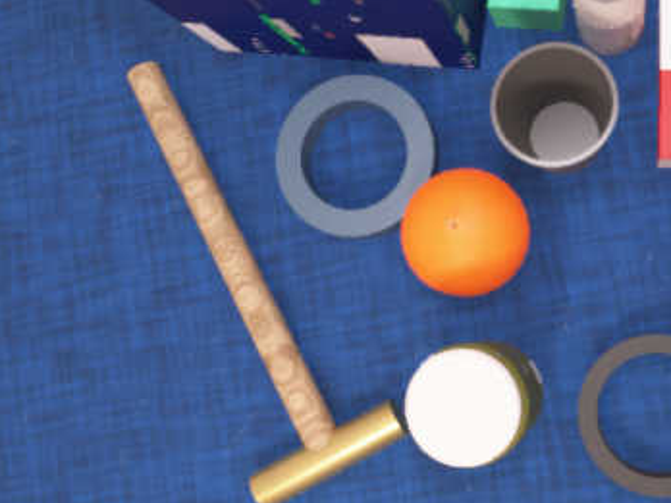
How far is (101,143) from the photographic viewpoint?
2.406ft

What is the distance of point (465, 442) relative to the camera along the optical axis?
513 millimetres

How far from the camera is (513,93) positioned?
22.60 inches

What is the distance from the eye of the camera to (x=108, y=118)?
733 millimetres

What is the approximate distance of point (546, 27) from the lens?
632mm

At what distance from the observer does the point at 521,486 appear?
0.621 m

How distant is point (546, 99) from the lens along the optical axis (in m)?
0.617

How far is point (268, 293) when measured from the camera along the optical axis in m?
0.668
